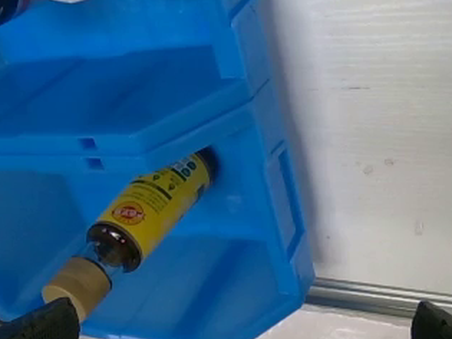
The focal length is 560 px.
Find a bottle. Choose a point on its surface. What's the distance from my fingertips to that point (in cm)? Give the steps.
Where the fingertips would meet: at (243, 311), depth ≈ 14.9 cm
Bottle: at (157, 200), depth ≈ 34.8 cm
Ahead = object depth − fingertip depth = 34.8 − 14.9 = 19.9 cm
Right of the fingertips ≈ -6.2 cm
Down from the fingertips ≈ -4.6 cm
Straight-line distance = √(ahead² + right² + down²) = √(19.9² + (-6.2)² + (-4.6)²) = 21.3 cm
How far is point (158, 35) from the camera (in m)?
0.353
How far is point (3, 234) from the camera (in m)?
0.426
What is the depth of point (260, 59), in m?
0.301
